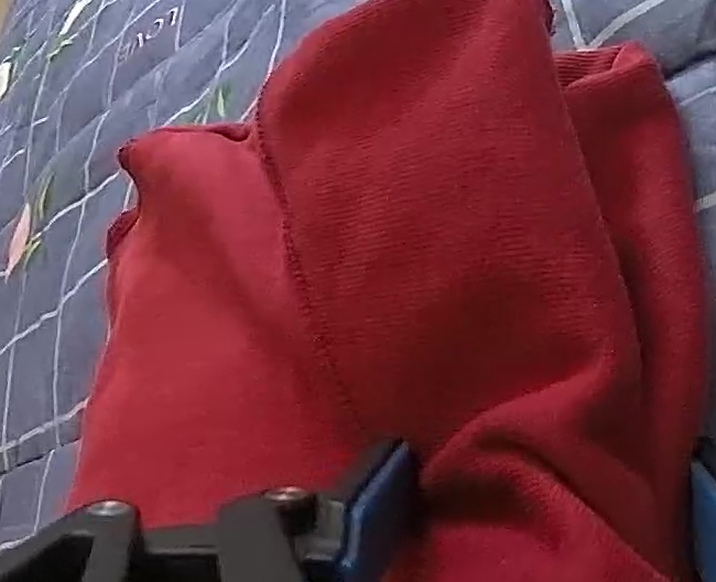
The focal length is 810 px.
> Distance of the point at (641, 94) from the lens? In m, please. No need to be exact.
Estimated at 0.18 m.
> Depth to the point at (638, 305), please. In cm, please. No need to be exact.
About 15 cm.
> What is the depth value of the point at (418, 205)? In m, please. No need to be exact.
Depth: 0.14 m.
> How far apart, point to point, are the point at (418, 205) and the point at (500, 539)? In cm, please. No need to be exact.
That's roughly 6 cm.
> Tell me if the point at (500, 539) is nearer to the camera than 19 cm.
yes
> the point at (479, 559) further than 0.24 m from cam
no
